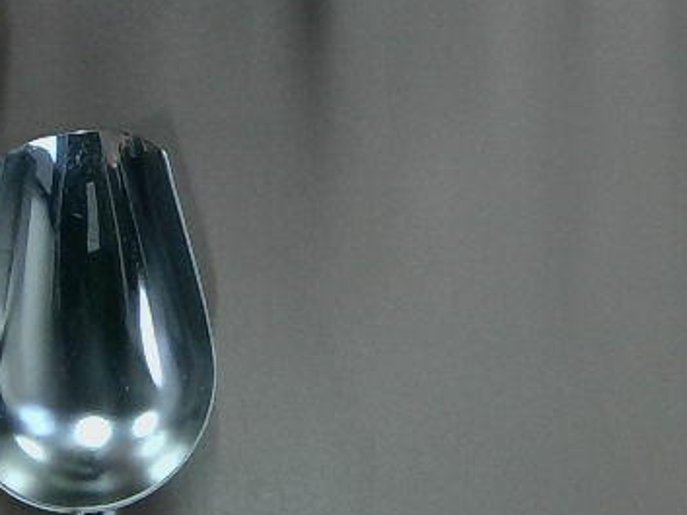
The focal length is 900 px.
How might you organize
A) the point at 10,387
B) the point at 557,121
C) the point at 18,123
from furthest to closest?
the point at 557,121
the point at 18,123
the point at 10,387

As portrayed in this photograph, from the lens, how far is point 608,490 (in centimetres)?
40.3

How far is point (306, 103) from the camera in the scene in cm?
38.1

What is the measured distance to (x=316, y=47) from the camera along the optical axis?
0.381m

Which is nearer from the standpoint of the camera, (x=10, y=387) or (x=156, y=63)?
(x=10, y=387)

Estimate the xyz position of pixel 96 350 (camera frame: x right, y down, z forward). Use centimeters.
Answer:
(-9.7, 3.7, 35.1)

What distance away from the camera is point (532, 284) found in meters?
0.396

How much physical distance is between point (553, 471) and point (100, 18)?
10.76 inches

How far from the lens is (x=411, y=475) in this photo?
1.291ft

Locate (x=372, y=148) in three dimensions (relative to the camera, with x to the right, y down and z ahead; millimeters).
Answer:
(12, -47, 385)

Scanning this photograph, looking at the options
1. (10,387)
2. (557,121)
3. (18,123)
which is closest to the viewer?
(10,387)

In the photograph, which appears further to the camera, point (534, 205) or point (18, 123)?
point (534, 205)

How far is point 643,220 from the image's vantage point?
400 millimetres

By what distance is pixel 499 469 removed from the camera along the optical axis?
398 mm

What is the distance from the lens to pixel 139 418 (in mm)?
351

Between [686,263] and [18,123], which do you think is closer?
[18,123]

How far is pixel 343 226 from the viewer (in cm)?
38.5

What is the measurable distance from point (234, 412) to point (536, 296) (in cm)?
13.8

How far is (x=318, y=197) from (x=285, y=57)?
0.202 feet

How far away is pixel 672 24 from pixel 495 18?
7.7cm

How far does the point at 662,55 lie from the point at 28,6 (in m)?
0.273

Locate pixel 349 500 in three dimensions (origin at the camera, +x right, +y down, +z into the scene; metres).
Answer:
(0.002, 0.103, 0.391)

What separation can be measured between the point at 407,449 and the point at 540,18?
0.635 ft
